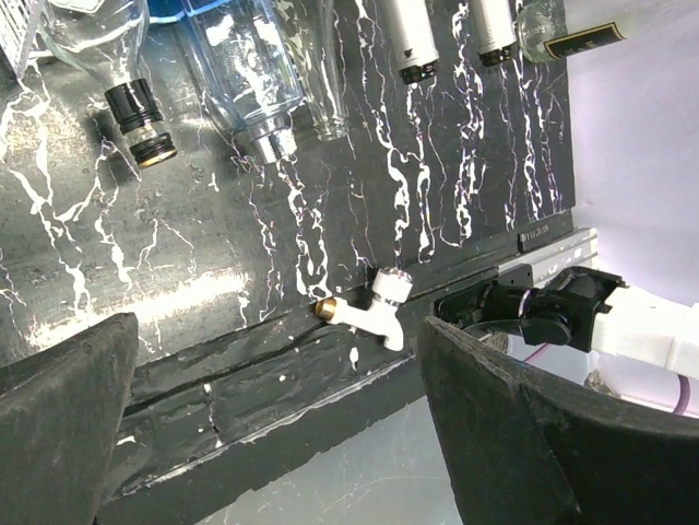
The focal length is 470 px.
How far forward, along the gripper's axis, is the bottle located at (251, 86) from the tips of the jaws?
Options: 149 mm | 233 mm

233 mm

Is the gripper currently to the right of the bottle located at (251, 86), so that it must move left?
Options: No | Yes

Yes

